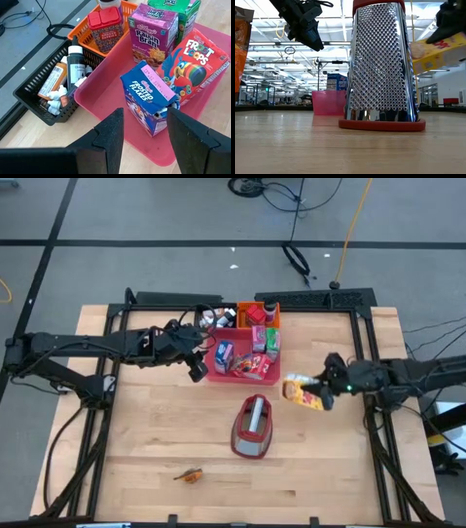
Left or right: where is the blue carton near (146, 95) relative to the jaws?
I'm going with right.

The gripper needs to line up with the black basket near (32, 101); what side-to-side move does that take (millimetres)? A rough figure will do.
199 millimeters left.

how far ahead along the gripper direction is the black basket near (32, 101)
(in millimetres) A rough figure will do.
188 millimeters forward.

how far ahead along the gripper direction is the blue carton near (146, 95)
(in millimetres) A rough figure will do.
About 87 millimeters along the axis.

